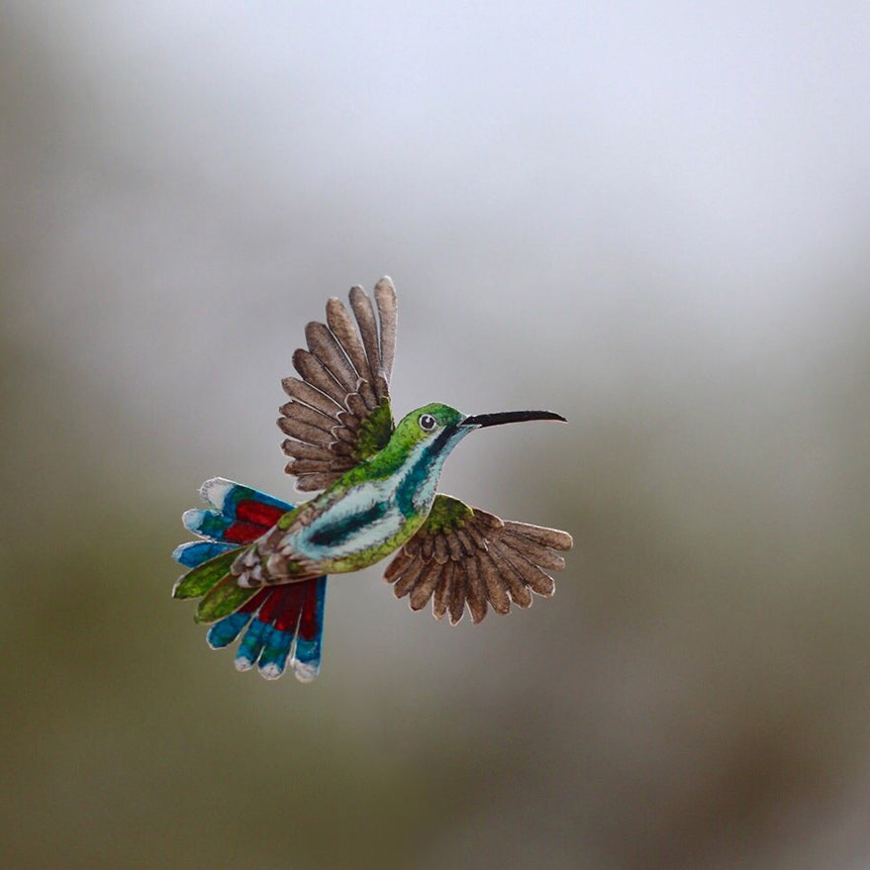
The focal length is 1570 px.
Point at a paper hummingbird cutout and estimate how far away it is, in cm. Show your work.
Location: (355, 506)
Opposite edges: (209, 630), (549, 412)
Size in pixels = √((549 − 209)² + (630 − 412)²) = 404 px
Physical size ≈ 10.8 cm
Depth = focal length × physical size / size in pixels = 1570 × 10.8 / 404 = 42.0 cm
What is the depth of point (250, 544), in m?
0.414
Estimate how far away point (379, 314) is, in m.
0.414
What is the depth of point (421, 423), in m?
0.406
